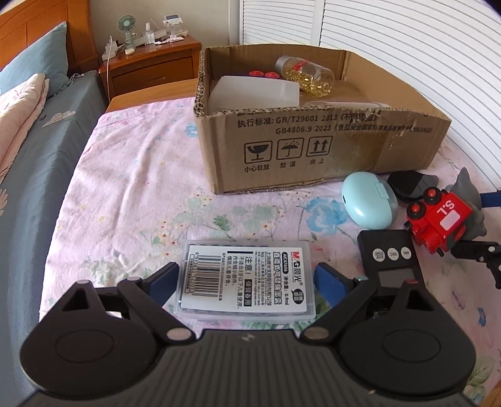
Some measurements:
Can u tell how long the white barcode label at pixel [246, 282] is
7.3 centimeters
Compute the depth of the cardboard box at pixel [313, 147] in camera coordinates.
16.7 centimeters
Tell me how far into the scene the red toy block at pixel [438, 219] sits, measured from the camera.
13.6 centimeters
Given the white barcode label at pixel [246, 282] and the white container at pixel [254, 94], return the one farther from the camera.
The white container
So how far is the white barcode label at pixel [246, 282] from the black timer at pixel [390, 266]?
10.6 centimeters
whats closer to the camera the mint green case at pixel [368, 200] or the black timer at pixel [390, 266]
The black timer
